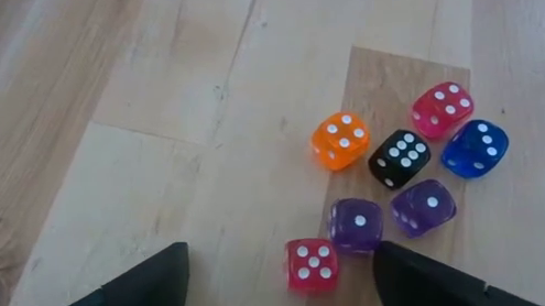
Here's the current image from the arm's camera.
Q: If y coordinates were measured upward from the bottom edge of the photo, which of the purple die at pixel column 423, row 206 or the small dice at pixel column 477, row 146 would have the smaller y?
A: the purple die
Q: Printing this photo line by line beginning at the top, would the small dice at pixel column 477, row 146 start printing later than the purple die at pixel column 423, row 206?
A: no
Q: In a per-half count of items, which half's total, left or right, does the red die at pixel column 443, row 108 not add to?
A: left
